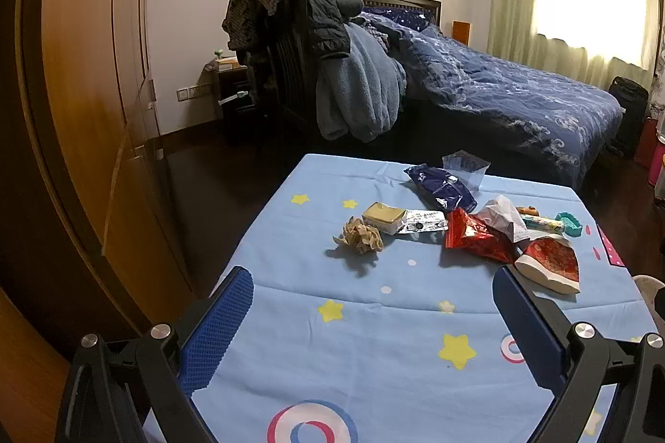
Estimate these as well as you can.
Input: Quick question, how long is the crumpled brown paper ball at x=359, y=236?
Output: approximately 0.055 meters
Input: How far are the small yellow box at x=384, y=217 and the red foil wrapper at x=477, y=236 from each other?
Output: approximately 0.121 meters
Input: ok so the clothes-laden chair at x=304, y=46 and the red foil wrapper at x=477, y=236, which one is further away from the camera in this shot
Output: the clothes-laden chair
Input: how far is it the light blue cloth at x=366, y=339 to the crumpled brown paper ball at x=359, y=236
Output: approximately 0.127 meters
Input: Camera-to-small yellow box at x=384, y=217 range?
Output: approximately 0.379 meters
Input: Next: the crumpled brown paper ball at x=359, y=236 or the dark blue bag at x=441, y=185, which is closer to the camera?
Output: the crumpled brown paper ball
